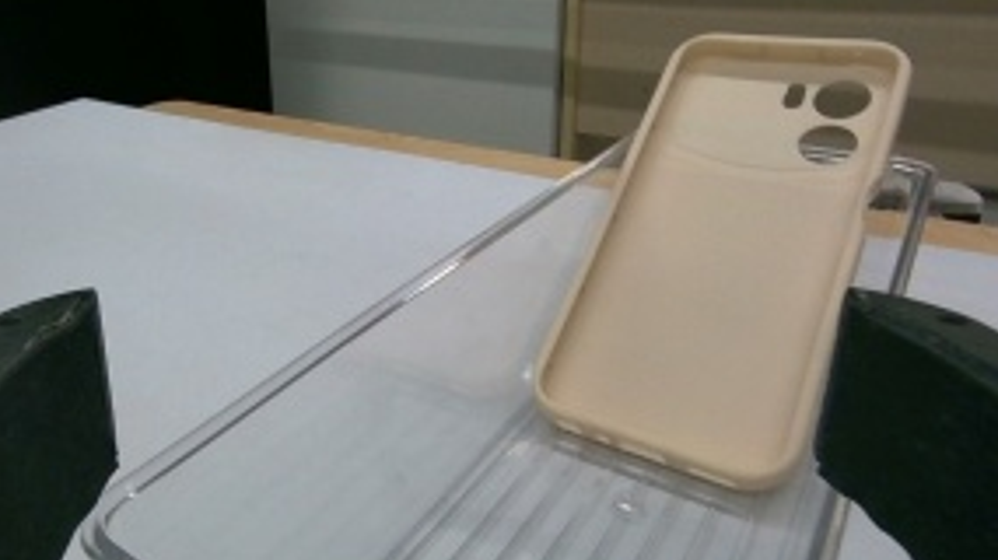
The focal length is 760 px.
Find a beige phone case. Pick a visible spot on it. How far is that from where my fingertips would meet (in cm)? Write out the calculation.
Where the fingertips would meet: pixel (457, 326), depth ≈ 11.2 cm
Beige phone case: pixel (695, 330), depth ≈ 24.1 cm
Ahead = object depth - fingertip depth = 24.1 - 11.2 = 12.9 cm
Right of the fingertips ≈ 8.6 cm
Down from the fingertips ≈ 1.1 cm
Distance = √(ahead² + right² + down²) = √(12.9² + 8.6² + 1.1²) = 15.5 cm
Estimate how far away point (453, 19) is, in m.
1.588
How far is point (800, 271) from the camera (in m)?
0.239
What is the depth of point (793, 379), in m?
0.224
